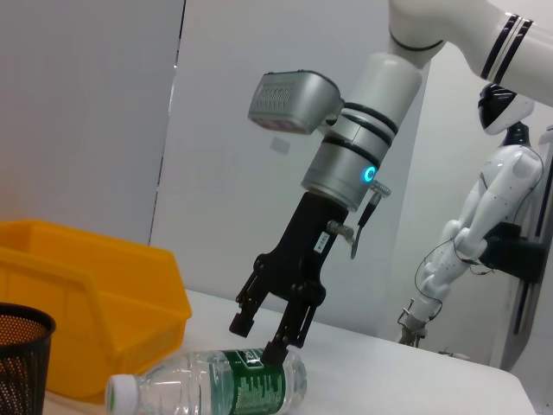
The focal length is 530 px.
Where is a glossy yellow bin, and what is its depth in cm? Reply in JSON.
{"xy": [112, 293], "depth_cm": 58.1}
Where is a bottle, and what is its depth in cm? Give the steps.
Position in the image: (227, 382)
Edges: (108, 382), (306, 382)
Apparent size = 306 - 108 = 198 px
Real size ~ 17.7 cm
Depth = focal length * real size / apparent size = 530 * 17.7 / 198 = 47.4 cm
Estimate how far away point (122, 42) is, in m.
0.721
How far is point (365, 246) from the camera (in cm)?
82.3
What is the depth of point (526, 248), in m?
1.938
